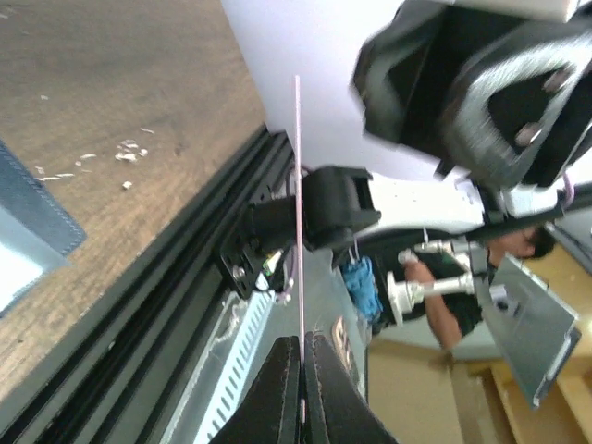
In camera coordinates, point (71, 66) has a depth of 10 inches.
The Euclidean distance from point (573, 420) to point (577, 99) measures 152 inches.
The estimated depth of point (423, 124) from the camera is 7 inches.
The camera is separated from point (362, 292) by 34 inches.
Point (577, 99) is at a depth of 6 inches.
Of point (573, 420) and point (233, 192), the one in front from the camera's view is point (233, 192).
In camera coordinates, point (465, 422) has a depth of 122 inches.
